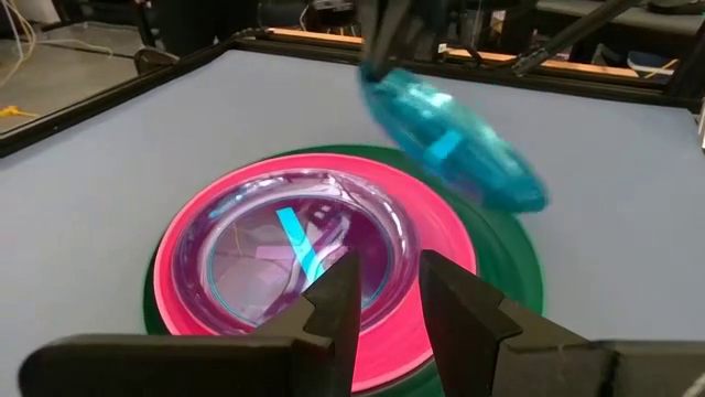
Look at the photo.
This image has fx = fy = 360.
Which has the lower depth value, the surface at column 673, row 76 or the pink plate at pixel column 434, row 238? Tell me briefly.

The pink plate at pixel column 434, row 238.

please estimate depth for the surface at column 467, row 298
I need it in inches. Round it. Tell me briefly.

Somewhere near 3 inches.

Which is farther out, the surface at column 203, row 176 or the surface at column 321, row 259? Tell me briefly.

The surface at column 203, row 176 is deeper.

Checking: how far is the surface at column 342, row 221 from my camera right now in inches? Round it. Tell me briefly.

It's about 10 inches away.

